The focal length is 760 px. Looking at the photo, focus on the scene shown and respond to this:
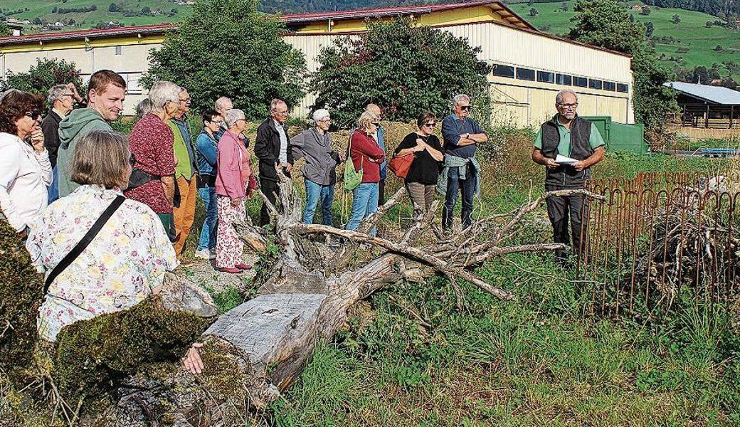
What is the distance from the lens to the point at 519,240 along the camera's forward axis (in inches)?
320

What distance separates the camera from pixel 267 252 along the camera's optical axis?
608cm

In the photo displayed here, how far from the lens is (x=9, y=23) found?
162 feet

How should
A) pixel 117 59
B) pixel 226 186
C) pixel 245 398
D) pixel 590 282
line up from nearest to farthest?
1. pixel 245 398
2. pixel 590 282
3. pixel 226 186
4. pixel 117 59

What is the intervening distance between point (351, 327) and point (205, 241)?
4279 mm

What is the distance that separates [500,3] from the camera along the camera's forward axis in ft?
121

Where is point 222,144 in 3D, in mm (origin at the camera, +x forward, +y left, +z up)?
(8320, 1615, 751)

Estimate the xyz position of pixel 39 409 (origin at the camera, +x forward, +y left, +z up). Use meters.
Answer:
(3.03, 1.32, -0.78)

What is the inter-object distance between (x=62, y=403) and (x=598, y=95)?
36744mm

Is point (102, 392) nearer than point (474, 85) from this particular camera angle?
Yes

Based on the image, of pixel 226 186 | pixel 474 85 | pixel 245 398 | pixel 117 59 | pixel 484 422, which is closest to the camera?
pixel 245 398

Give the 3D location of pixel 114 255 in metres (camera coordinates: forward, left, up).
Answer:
(3.57, 1.20, -0.20)

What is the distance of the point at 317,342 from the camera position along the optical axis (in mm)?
4875

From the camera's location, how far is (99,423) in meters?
3.20

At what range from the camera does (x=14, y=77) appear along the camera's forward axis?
1236 inches

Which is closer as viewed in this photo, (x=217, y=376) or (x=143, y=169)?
(x=217, y=376)

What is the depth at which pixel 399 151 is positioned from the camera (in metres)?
9.34

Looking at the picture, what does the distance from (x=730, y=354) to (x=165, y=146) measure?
16.4 feet

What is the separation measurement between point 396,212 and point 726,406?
7.28m

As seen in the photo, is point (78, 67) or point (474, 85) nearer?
point (474, 85)

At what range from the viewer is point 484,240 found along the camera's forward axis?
6707mm

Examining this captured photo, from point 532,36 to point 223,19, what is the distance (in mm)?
12417

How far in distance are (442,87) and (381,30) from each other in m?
2.55
